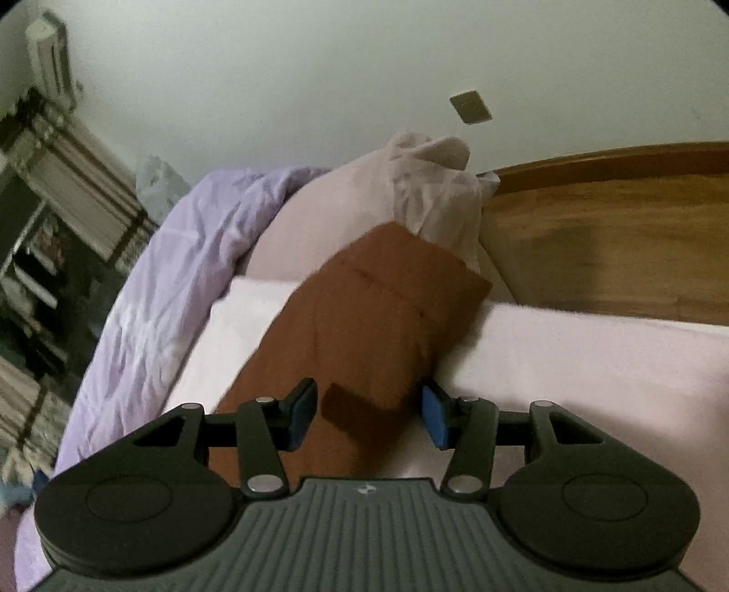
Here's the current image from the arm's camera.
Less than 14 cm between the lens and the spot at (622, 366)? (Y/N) Y
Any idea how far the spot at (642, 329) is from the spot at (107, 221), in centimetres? 250.3 cm
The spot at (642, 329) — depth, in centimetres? 9.4 cm
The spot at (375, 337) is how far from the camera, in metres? 0.150 m
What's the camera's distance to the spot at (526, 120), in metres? 0.689 m
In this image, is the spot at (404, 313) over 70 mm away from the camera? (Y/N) Y
